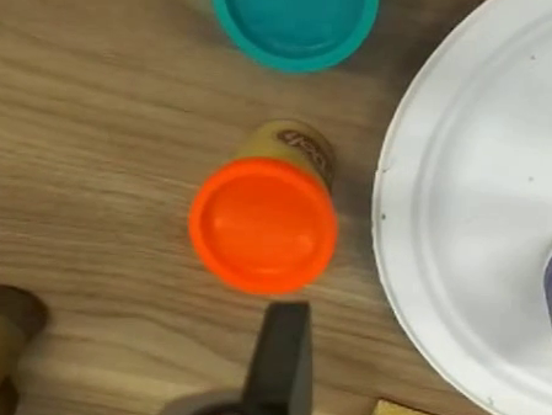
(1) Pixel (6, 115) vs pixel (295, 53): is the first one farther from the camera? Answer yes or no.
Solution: yes
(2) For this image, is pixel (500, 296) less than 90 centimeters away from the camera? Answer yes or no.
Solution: yes
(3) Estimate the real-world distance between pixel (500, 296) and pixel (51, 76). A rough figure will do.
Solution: about 20 centimeters
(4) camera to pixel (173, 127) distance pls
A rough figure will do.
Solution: about 36 centimeters
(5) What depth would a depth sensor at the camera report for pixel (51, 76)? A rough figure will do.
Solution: about 36 centimeters
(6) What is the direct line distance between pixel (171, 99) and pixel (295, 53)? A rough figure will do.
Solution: about 9 centimeters
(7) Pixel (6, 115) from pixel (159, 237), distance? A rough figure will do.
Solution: about 8 centimeters
